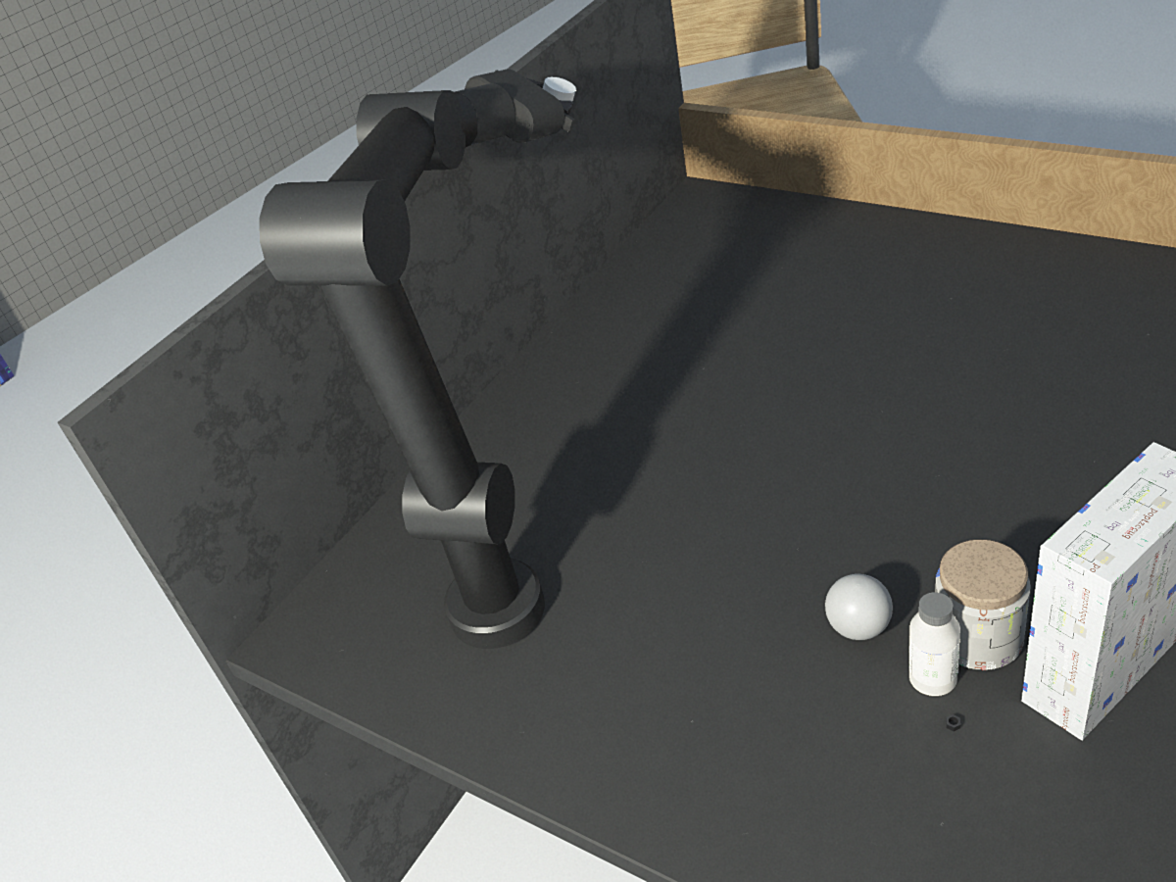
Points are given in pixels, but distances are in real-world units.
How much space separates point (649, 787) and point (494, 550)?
0.286 metres

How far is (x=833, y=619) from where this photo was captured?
116.1 centimetres

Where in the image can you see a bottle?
(934, 646)

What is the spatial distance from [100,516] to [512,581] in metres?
1.596

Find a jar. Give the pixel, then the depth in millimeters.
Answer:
(986, 601), 1065 millimeters

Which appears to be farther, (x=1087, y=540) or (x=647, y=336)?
(x=647, y=336)

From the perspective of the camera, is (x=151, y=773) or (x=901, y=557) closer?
(x=901, y=557)

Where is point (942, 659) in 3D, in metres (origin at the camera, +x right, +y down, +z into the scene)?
(0.332, 0.204, 1.082)

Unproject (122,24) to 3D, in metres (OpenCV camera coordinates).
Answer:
(-1.252, -1.118, 3.102)

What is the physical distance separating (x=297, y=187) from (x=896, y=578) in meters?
0.734

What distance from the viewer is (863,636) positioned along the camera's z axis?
3.789 feet

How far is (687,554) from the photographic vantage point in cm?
131.3

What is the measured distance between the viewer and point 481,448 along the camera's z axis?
151.5 centimetres

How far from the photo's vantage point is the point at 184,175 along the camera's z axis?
3.388 metres

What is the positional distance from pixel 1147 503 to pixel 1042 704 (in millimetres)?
224

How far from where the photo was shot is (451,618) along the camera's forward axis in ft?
4.128

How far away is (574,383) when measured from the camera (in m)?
1.584

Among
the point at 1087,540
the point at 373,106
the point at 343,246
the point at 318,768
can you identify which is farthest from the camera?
the point at 318,768

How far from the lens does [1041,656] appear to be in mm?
1037
